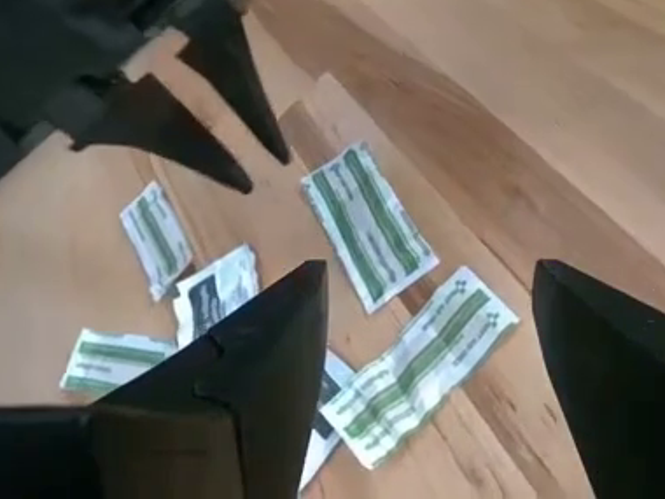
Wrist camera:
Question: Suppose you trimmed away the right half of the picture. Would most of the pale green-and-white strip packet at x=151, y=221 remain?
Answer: yes

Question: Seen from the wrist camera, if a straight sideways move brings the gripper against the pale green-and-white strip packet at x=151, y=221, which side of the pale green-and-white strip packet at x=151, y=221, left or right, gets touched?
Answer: right

